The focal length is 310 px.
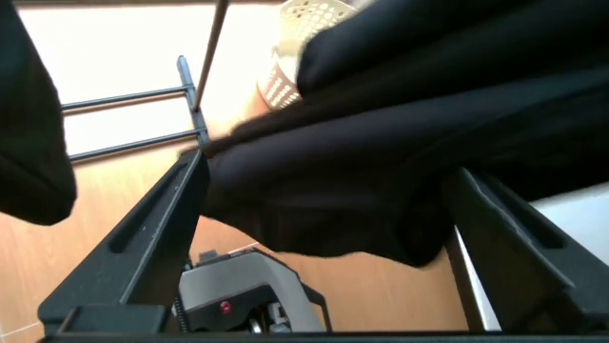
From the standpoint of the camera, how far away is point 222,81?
3.810 ft

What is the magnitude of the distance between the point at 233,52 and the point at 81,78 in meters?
0.518

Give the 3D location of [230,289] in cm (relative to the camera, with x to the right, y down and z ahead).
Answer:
(-18.5, 31.0, 82.2)

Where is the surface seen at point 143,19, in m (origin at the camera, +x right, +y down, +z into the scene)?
(-0.564, -0.546, 1.108)

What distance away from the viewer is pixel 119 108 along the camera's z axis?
101.2cm

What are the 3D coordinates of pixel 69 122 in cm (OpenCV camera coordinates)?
(-71.6, -15.4, 95.8)

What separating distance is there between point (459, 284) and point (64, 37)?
6.000ft

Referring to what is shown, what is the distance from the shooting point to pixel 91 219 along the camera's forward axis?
0.925m

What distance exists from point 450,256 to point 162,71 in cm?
141.8

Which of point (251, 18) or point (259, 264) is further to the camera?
point (251, 18)

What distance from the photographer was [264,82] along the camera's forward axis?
113.0cm

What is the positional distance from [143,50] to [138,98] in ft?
0.596

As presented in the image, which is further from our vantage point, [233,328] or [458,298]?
[458,298]

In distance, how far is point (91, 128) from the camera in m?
0.972

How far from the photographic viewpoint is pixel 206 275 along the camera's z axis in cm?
80.5

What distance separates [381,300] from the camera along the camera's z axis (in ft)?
4.073

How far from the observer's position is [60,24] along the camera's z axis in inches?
39.56

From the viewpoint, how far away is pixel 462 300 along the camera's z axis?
1.426 m

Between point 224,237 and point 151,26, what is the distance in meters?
0.797

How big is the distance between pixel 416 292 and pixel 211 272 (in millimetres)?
912
